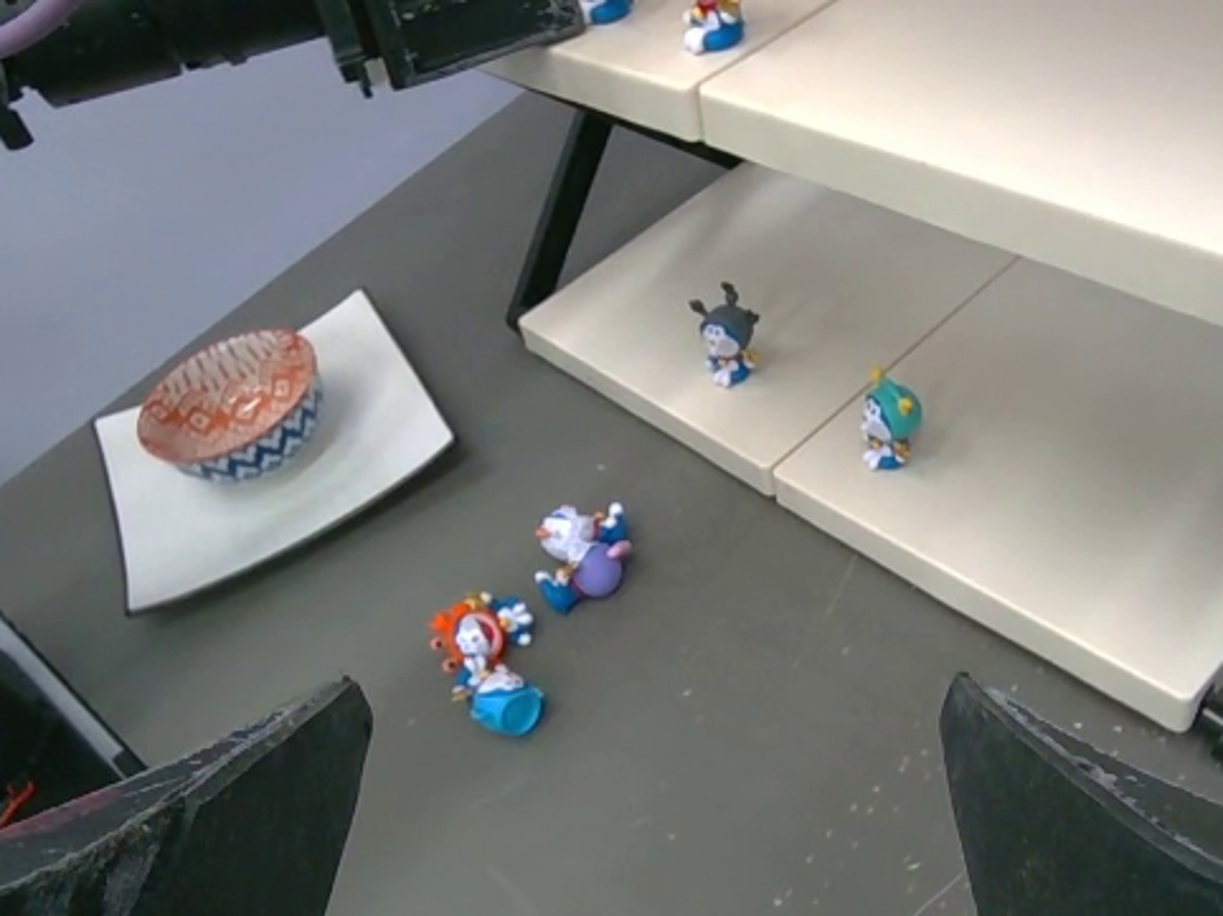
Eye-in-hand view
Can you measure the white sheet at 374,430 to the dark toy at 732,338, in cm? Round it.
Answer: 24 cm
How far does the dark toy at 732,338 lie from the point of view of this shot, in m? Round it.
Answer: 0.54 m
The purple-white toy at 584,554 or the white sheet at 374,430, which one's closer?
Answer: the purple-white toy
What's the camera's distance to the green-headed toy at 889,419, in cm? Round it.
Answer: 48 cm
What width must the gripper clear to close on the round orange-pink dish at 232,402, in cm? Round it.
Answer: 12 cm
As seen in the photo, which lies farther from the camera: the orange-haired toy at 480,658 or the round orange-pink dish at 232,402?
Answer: the round orange-pink dish
